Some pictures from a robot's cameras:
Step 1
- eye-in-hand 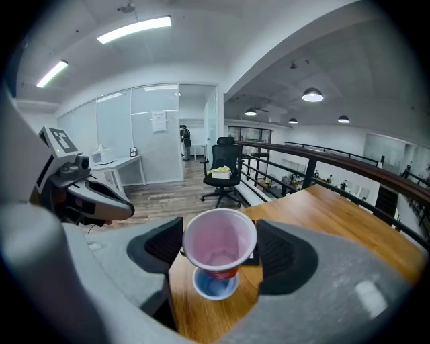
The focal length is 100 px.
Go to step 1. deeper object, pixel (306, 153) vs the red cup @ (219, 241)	pixel (306, 153)
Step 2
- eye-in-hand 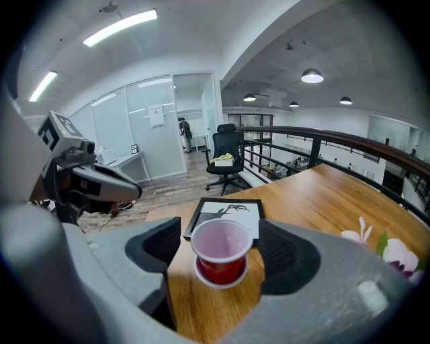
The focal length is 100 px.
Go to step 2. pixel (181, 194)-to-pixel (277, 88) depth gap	2.39 m
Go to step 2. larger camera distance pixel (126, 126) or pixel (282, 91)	pixel (282, 91)
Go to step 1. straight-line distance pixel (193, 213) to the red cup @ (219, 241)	1.52 m
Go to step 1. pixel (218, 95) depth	2.18 m
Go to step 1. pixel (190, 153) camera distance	5.15 m
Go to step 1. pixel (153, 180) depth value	2.37 m
